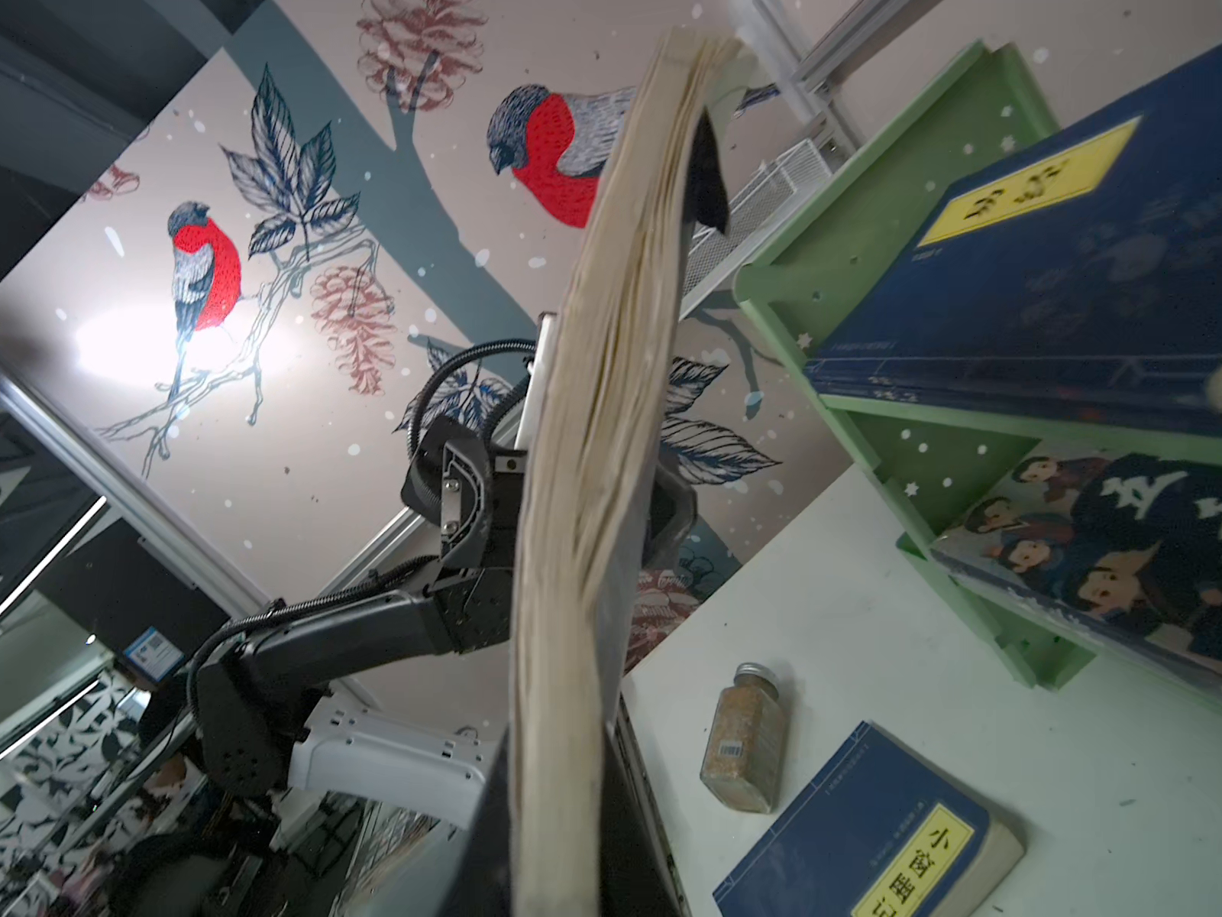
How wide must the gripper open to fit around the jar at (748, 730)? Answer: I'd say 6.4 cm.
